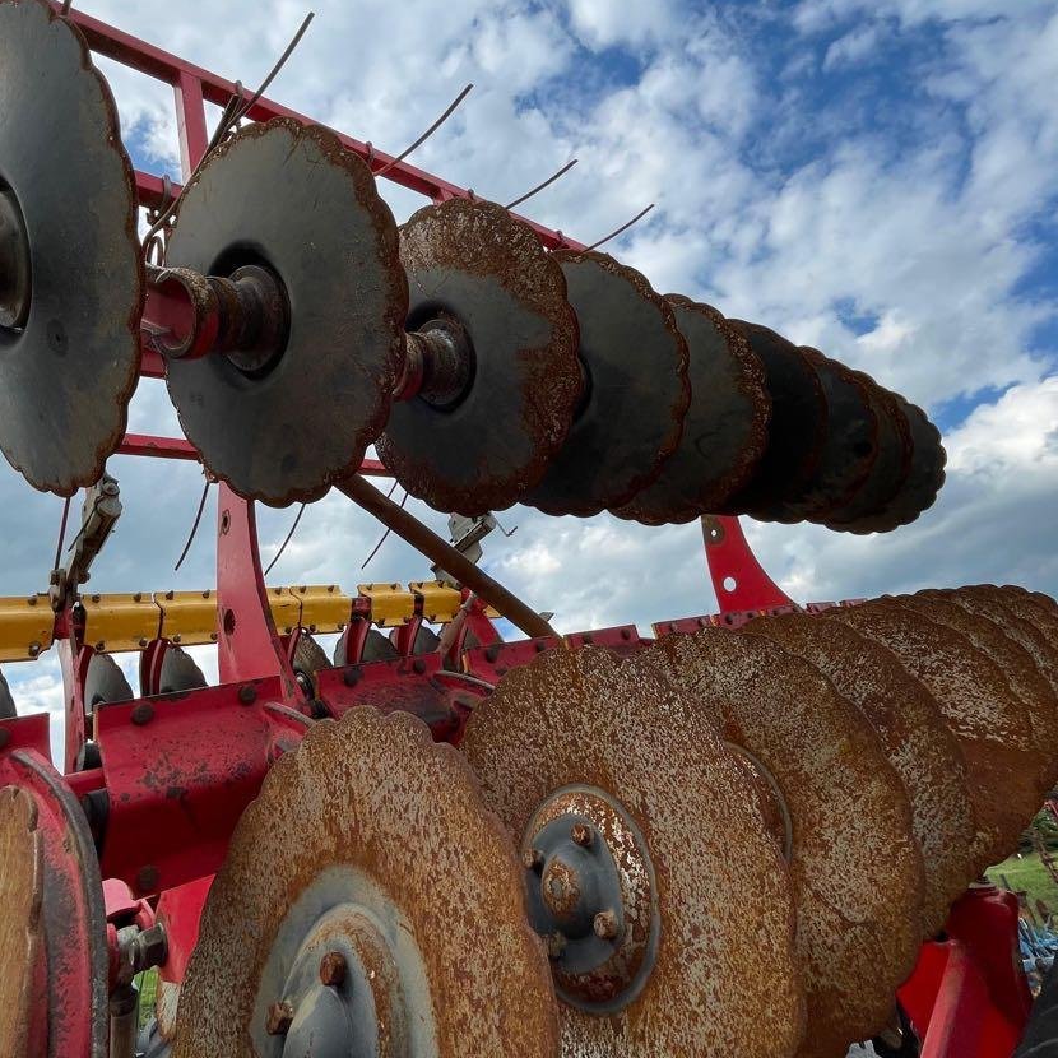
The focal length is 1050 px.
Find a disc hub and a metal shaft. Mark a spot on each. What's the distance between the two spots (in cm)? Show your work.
Disc hub: at (592, 896), depth ≈ 90.7 cm
Metal shaft: at (445, 556), depth ≈ 139.6 cm
Difference in the image plane ≈ 27.4 cm
Depth difference = 139.6 − 90.7 = 48.9 cm
Distance = √(difference in the image plane² + depth difference²) = √(27.4² + 48.9²) = 56.1 cm
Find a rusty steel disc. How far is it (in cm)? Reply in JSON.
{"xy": [65, 231], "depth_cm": 86.3}
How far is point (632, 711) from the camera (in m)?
0.919
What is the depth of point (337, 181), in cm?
103.5
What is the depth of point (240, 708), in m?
1.105
